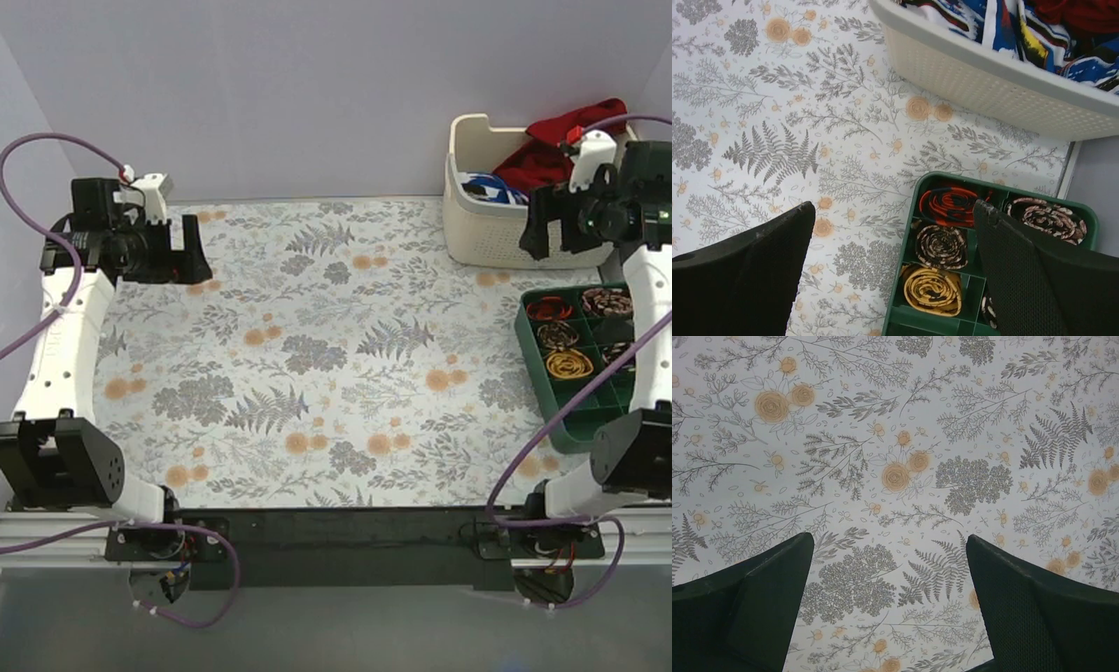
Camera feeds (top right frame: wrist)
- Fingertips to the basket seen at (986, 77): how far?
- Roughly 19.5 cm.
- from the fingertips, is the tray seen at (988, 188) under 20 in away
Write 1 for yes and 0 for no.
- 1
